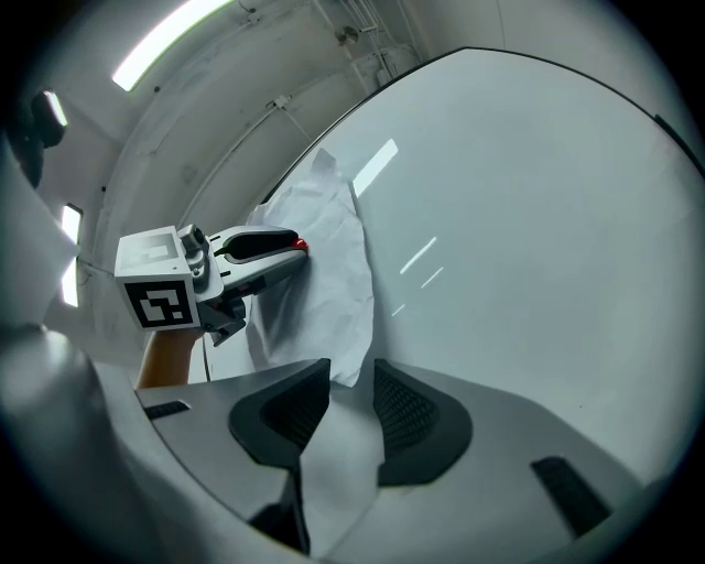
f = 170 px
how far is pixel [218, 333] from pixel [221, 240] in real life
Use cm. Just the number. 13.1
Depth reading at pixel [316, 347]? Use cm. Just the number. 16.8
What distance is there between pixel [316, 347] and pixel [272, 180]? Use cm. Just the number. 174.3
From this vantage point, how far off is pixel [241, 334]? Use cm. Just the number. 25.6
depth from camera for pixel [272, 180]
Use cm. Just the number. 139.0
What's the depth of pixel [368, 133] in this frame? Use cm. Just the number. 22.7
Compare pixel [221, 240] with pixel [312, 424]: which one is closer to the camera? pixel [312, 424]
